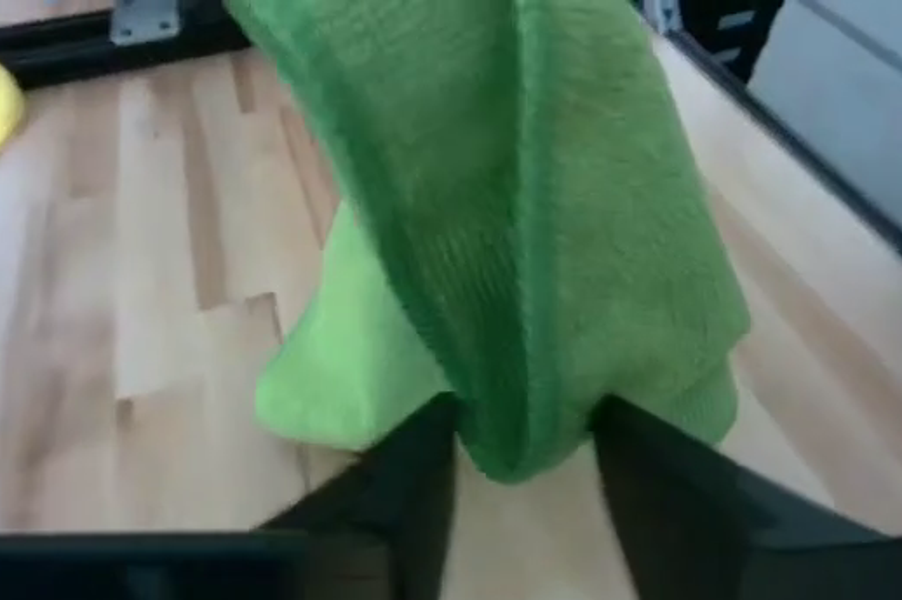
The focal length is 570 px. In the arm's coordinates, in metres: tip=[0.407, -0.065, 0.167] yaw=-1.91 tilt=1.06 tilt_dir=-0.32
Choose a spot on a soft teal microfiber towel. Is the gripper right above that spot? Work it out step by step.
Soft teal microfiber towel: pixel (531, 289)
Going straight down, the gripper lands at: (528, 416)
Gap right in the image ≈ 0.000 m
Gap up in the image ≈ 0.009 m
Image right, in the arm's axes = (cos(yaw), sin(yaw)) = (cos(-1.91), sin(-1.91)) = (-0.333, -0.943)
Image up, in the arm's axes = (-sin(yaw), cos(yaw)) = (0.943, -0.333)
Move = gap right × image right + gap up × image up = 0.000 × (-0.333, -0.943) + 0.009 × (0.943, -0.333) = (0.008, -0.003) m
Goal = tip + move = (0.407, -0.065) + (0.008, -0.003) = (0.415, -0.068) m
Length of the move = √(0.008² + (-0.003)²) = 0.009 m
Lined up (within 0.02 m)? 0.009 < 0.02, so yes
